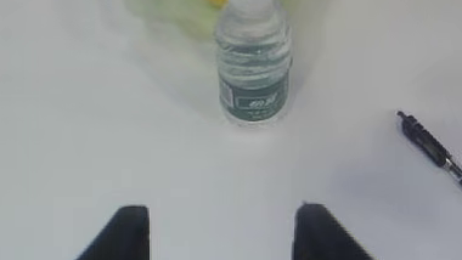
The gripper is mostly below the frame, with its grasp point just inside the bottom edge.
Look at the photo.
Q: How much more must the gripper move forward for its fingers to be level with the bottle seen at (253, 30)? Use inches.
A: 11.7 in more.
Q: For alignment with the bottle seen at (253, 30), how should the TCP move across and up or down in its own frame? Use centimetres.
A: It's 2.6 cm to the right and 3.6 cm down.
